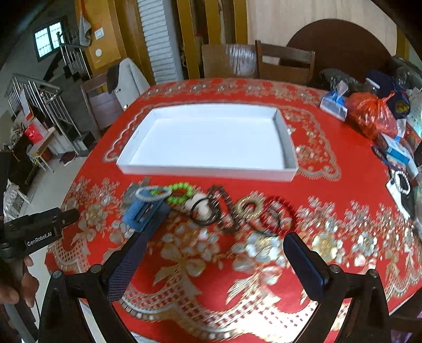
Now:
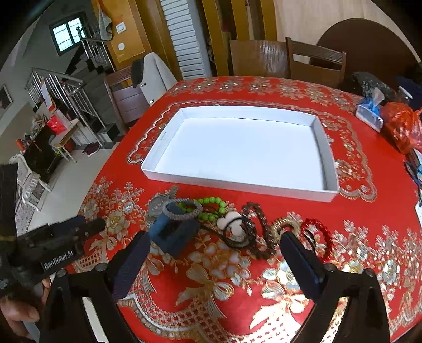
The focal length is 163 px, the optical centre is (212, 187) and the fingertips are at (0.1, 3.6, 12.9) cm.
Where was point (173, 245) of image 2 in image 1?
[146, 226]
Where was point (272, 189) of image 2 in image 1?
[235, 172]
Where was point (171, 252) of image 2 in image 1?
[145, 234]
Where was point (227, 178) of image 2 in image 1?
[193, 164]
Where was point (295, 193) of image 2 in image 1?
[256, 174]
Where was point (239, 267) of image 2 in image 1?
[208, 243]
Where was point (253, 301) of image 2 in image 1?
[226, 275]
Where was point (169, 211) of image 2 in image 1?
[142, 196]
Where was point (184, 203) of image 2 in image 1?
[155, 189]
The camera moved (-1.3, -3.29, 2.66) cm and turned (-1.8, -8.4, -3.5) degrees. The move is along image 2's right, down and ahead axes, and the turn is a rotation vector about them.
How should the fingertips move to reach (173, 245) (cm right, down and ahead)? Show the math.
Same point in image 1: (146, 226)
Lens distortion: small
Without the rotation = (146, 226) rotated by (1.8, 8.4, 3.5) degrees = (171, 216)
Disparity in y = 216 - 245 = -29 px
Pixels from centre = 216 - 187 = 29 px
Depth = (focal length · move down - pixels from centre · move ahead) / disparity = (163 · (-3.29) - 29 · 2.66) / (-29) = (-536.27 - 77.14) / (-29) = -613.41 / (-29) = 21.2 cm
Right of the camera ≈ -5.4 cm
Down from the camera ≈ 8.0 cm
From the fingertips = (right, down, depth) - fingertips = (-5.4, 8.0, 21.2) - (0.1, 3.6, 12.9) = (-5.5, 4.4, 8.3) cm
Between the fingers? no
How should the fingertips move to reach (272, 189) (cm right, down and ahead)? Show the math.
Same point in image 1: (235, 172)
Lens distortion: small
Without the rotation = (235, 172) rotated by (1.8, 8.4, 3.5) degrees = (261, 168)
Disparity in y = 168 - 189 = -21 px
Pixels from centre = 168 - 187 = -19 px
Depth = (focal length · move down - pixels from centre · move ahead) / disparity = (163 · (-3.29) - (-19) · 2.66) / (-21) = (-536.27 - (-50.54)) / (-21) = -485.73 / (-21) = 23.1 cm
Right of the camera ≈ 8.9 cm
Down from the camera ≈ 0.3 cm
From the fingertips = (right, down, depth) - fingertips = (8.9, 0.3, 23.1) - (0.1, 3.6, 12.9) = (8.8, -3.3, 10.2) cm
Between the fingers? no
